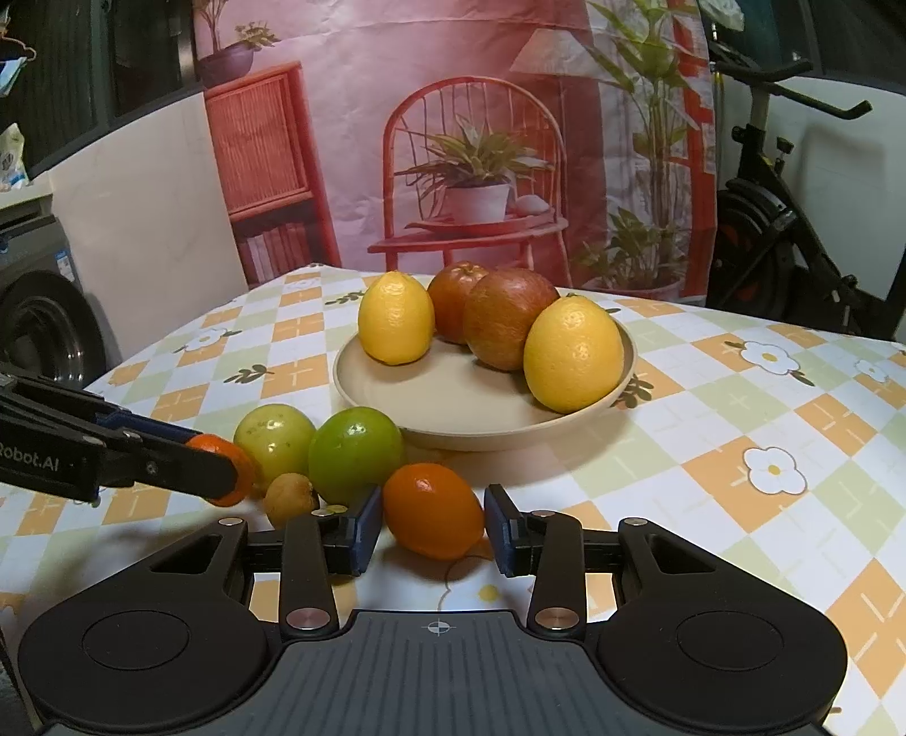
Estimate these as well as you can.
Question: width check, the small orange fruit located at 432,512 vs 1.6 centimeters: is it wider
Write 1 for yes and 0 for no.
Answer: 1

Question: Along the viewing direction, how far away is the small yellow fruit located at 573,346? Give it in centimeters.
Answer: 21.0

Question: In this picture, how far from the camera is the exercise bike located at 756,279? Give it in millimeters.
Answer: 938

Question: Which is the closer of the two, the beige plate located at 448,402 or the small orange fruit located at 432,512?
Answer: small orange fruit

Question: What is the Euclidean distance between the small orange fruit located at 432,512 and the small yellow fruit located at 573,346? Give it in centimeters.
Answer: 12.1

